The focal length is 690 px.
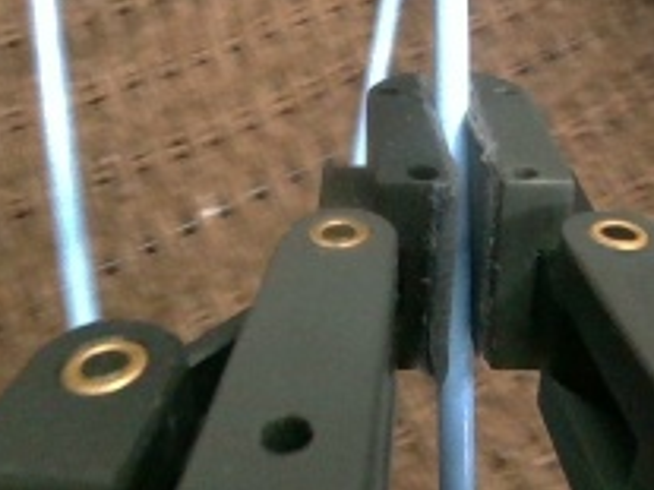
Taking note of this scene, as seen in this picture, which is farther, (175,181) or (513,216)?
(175,181)

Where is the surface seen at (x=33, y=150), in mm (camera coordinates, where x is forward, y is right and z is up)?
(201, -82, 27)

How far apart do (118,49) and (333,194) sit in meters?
0.14

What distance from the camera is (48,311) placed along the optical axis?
0.624 feet

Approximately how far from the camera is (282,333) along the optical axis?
0.214ft

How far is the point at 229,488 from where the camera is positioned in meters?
0.05

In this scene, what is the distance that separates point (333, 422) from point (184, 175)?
0.16 meters

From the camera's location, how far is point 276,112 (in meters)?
0.21

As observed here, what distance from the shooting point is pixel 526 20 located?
8.87 inches

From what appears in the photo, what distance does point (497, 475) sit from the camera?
18.6 cm

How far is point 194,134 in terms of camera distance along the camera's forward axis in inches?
8.11

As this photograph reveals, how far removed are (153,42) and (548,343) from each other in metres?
0.17

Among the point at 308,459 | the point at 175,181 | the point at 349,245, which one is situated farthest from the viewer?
the point at 175,181

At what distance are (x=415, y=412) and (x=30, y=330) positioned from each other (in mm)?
104

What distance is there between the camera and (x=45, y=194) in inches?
7.80

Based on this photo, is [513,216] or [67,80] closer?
[513,216]

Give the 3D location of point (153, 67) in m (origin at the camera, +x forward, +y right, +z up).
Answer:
(0.210, -0.052, 0.054)

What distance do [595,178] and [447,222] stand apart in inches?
5.72

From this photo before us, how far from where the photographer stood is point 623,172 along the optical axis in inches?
8.39

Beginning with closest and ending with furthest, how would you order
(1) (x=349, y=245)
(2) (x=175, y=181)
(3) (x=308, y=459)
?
(3) (x=308, y=459) < (1) (x=349, y=245) < (2) (x=175, y=181)

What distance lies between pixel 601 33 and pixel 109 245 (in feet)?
0.57

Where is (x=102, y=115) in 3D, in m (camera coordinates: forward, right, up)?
(0.205, -0.065, 0.038)

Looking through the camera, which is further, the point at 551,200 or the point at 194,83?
the point at 194,83
